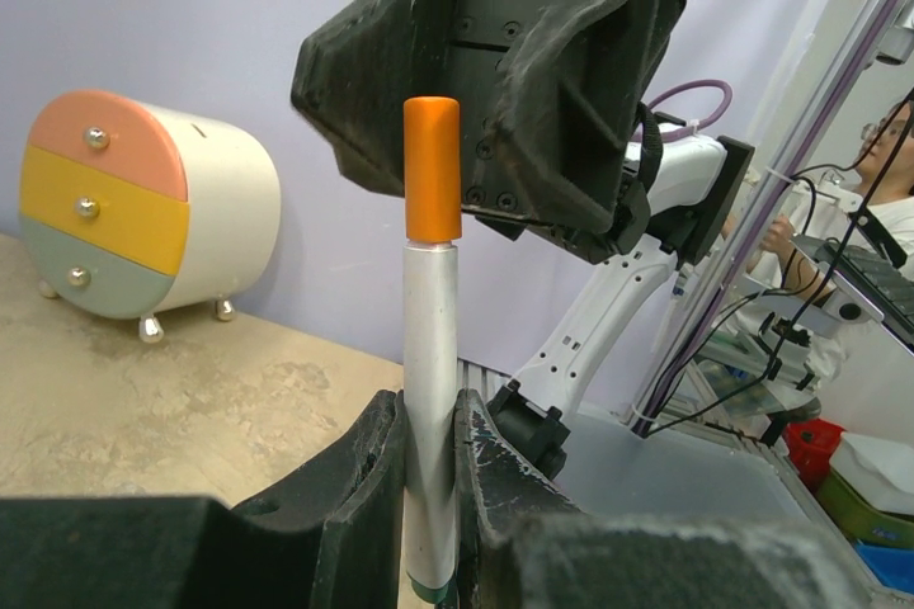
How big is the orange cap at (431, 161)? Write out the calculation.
Real size: about 3.0 cm
Edges: (431, 96), (433, 242)
Size in the image = sqrt((433 - 431)^2 + (242 - 96)^2) = 146 px
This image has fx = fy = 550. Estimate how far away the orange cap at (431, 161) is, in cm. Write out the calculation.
Depth = focal length * real size / size in the image = 550 * 3.0 / 146 = 11.3 cm
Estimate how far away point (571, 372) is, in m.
0.50
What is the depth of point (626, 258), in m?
0.51
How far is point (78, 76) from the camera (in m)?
0.70
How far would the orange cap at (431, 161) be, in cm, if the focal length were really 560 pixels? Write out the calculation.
Depth = focal length * real size / size in the image = 560 * 3.0 / 146 = 11.5 cm
